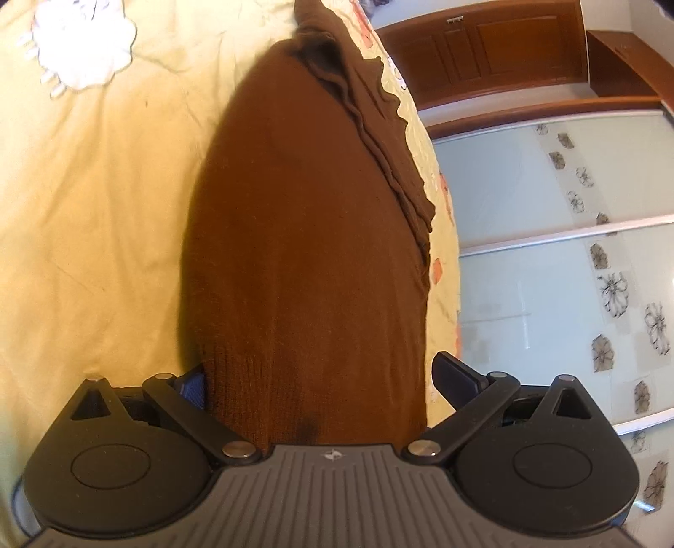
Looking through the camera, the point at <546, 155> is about 119.0 centimeters away.
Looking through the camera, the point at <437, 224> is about 68.5 centimeters away.
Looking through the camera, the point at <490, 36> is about 169.6 centimeters away.
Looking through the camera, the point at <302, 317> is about 19.3 centimeters away.
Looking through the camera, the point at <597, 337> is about 79.6 centimeters away.
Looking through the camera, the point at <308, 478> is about 5.1 centimeters away.
